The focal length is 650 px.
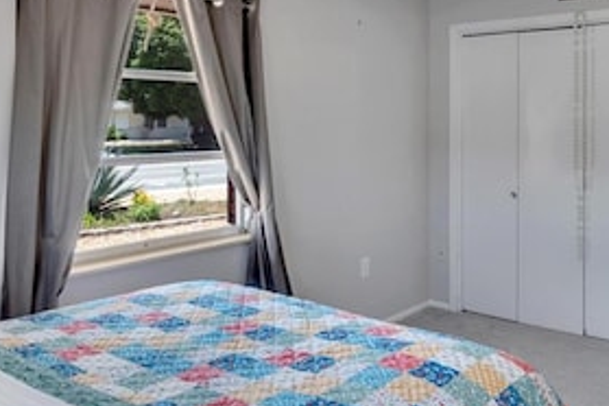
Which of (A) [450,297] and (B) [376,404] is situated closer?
(B) [376,404]

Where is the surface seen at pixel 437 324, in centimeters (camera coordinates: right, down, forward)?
(90, 78, 437)

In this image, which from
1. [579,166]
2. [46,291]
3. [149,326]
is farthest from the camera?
[579,166]

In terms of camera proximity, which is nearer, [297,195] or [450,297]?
[297,195]

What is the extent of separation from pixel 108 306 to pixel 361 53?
7.31 feet

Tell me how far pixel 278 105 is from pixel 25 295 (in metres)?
1.49

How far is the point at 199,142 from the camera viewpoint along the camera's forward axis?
3.34 meters

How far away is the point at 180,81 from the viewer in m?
3.23

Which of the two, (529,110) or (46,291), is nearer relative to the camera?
(46,291)

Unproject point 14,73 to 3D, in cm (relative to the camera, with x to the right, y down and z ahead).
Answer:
(-106, -50, 255)

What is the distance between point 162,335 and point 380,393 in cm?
82

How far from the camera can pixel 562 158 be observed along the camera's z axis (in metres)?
3.96

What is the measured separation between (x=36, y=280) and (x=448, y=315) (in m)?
2.77

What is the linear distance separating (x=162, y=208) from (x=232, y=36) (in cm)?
89

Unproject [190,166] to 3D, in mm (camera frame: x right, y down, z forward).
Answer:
(-542, -198, 3348)

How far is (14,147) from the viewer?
8.42ft

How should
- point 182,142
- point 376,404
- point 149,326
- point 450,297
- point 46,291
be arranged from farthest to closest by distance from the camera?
point 450,297
point 182,142
point 46,291
point 149,326
point 376,404

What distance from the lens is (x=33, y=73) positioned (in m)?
2.56

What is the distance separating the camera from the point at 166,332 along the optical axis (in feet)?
7.16

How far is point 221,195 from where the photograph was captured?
350 centimetres

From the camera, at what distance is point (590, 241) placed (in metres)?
3.91

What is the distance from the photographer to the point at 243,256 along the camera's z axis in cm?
348

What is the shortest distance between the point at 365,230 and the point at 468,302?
3.38ft
